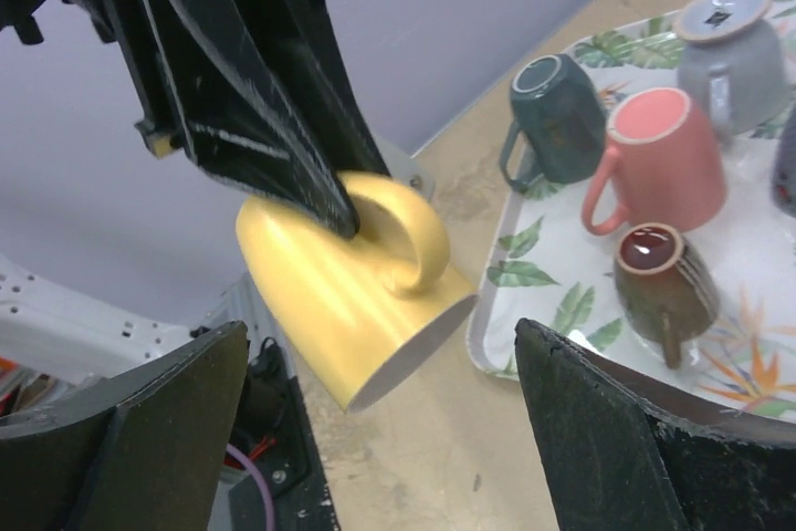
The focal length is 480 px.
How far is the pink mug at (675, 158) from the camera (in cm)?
35.3
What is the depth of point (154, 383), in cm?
9.2
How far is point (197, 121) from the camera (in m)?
0.188
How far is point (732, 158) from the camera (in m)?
0.410
